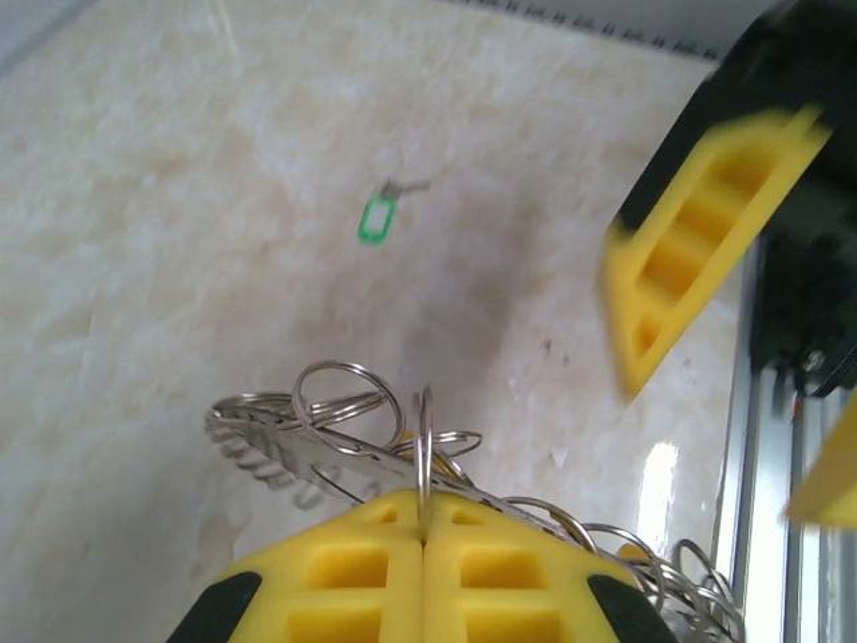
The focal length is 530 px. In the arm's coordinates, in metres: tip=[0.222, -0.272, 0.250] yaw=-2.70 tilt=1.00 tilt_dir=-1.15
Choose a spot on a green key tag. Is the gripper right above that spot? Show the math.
Green key tag: at (379, 210)
Spot straight below the gripper: (409, 603)
Gap right in the picture ≈ -0.029 m
Gap up in the picture ≈ 0.288 m
Picture right, in the arm's axes = (cos(yaw), sin(yaw)) = (cos(-2.70), sin(-2.70)) = (-0.904, -0.427)
Picture up, in the arm's axes = (-sin(yaw), cos(yaw)) = (0.427, -0.904)
Move = gap right · picture right + gap up · picture up = -0.029 · (-0.904, -0.427) + 0.288 · (0.427, -0.904) = (0.149, -0.248) m
Goal = tip + move = (0.222, -0.272) + (0.149, -0.248) = (0.371, -0.520) m
Length of the move = √(0.149² + (-0.248)²) = 0.289 m
Lined up (within 0.02 m)? 0.289 ≥ 0.02, so no
